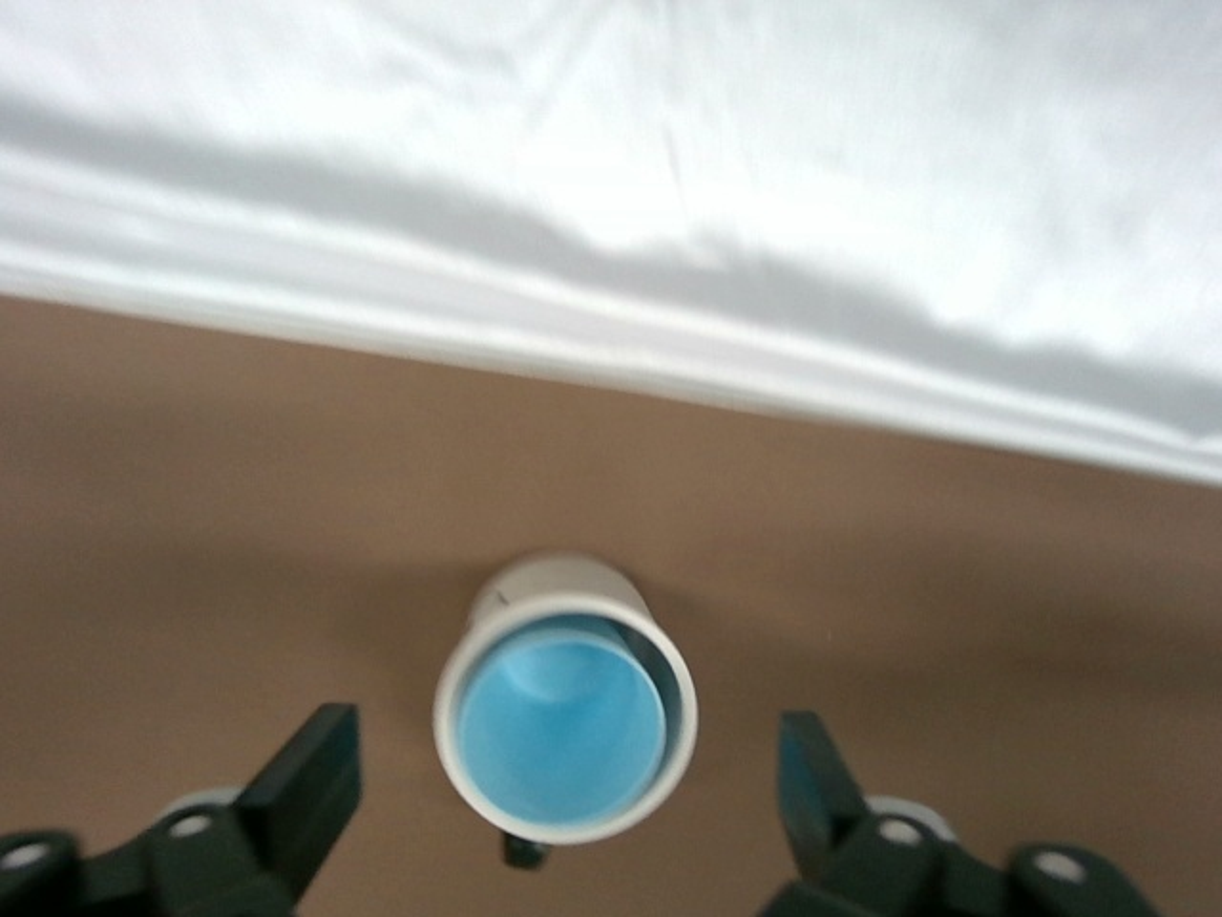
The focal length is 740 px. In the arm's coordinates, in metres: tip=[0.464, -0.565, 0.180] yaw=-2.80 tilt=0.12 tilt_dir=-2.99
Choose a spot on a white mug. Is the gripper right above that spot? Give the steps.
White mug: at (556, 575)
Spot straight below the gripper: (556, 608)
Gap right in the picture: about 0.001 m
Gap up in the picture: about 0.004 m
Picture right, in the arm's axes = (cos(yaw), sin(yaw)) = (cos(-2.80), sin(-2.80)) = (-0.942, -0.335)
Picture up, in the arm's axes = (-sin(yaw), cos(yaw)) = (0.335, -0.942)
Move = gap right * picture right + gap up * picture up = 0.001 * (-0.942, -0.335) + 0.004 * (0.335, -0.942) = (0.000, -0.004) m
Target = tip + move = (0.464, -0.565) + (0.000, -0.004) = (0.464, -0.569) m
Distance to move = sqrt(0.000^2 + (-0.004)^2) = 0.004 m
Lined up (within 0.02 m)? 0.004 < 0.02, so yes
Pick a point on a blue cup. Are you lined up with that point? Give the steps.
Blue cup: at (560, 730)
Spot straight below the gripper: (556, 608)
Gap right in the picture: about 0.001 m
Gap up in the picture: about -0.064 m
Picture right, in the arm's axes = (cos(yaw), sin(yaw)) = (cos(-2.80), sin(-2.80)) = (-0.942, -0.335)
Picture up, in the arm's axes = (-sin(yaw), cos(yaw)) = (0.335, -0.942)
Move = gap right * picture right + gap up * picture up = 0.001 * (-0.942, -0.335) + (-0.064) * (0.335, -0.942) = (-0.022, 0.060) m
Target = tip + move = (0.464, -0.565) + (-0.022, 0.060) = (0.442, -0.505) m
Distance to move = sqrt((-0.022)^2 + 0.060^2) = 0.064 m
Lined up (within 0.02 m)? 0.064 >= 0.02, so no
